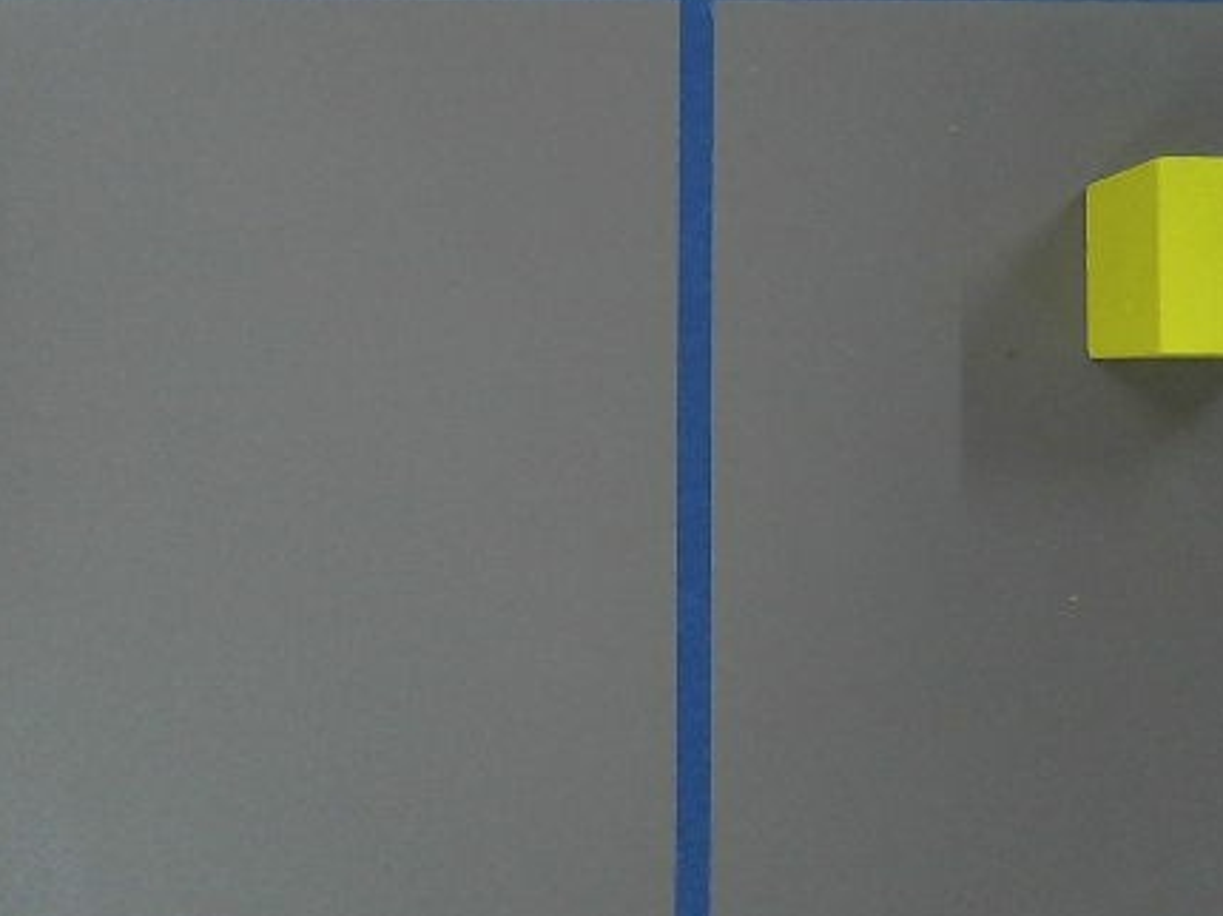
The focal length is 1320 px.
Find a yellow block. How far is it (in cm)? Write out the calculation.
Position in the image: (1218, 251)
Opposite edges: (1220, 157), (1220, 357)
Apparent size = 357 − 157 = 200 px
True size ≈ 5.0 cm
Distance from the camera = focal length × true size ÷ apparent size = 1320 × 5.0 ÷ 200 = 33.0 cm
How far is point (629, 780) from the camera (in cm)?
37.9
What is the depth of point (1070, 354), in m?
0.382
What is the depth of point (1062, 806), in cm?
37.9
